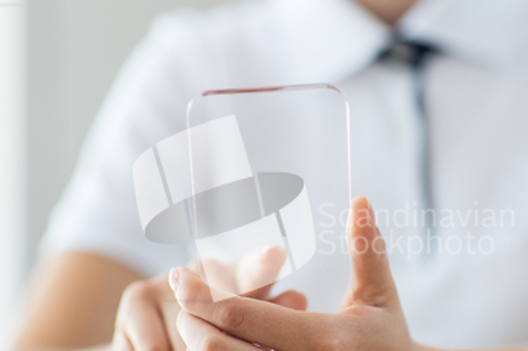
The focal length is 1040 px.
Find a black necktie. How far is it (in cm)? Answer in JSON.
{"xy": [417, 64], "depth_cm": 76.2}
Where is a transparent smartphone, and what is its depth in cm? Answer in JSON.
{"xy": [269, 188], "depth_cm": 46.0}
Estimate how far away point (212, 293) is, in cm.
44.1
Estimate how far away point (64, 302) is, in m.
0.717
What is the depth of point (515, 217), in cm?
74.4
